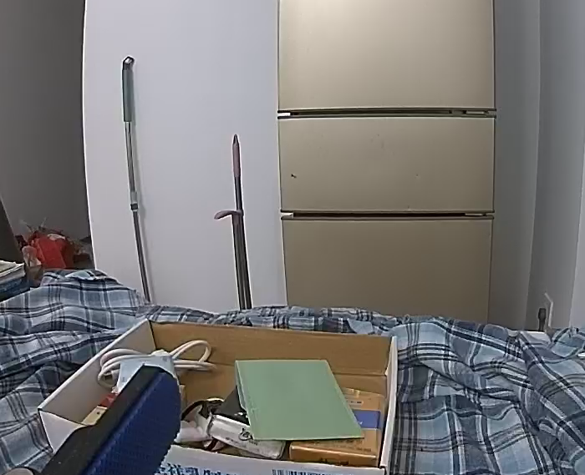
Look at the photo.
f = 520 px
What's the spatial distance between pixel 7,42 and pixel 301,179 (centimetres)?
About 270.0 cm.
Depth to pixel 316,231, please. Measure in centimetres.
About 127.0 cm.
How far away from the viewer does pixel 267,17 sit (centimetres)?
About 165.6 cm.
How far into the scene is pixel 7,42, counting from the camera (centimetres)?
About 280.6 cm.
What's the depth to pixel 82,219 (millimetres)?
About 3759 mm.
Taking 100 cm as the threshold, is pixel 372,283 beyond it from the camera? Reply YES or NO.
YES.
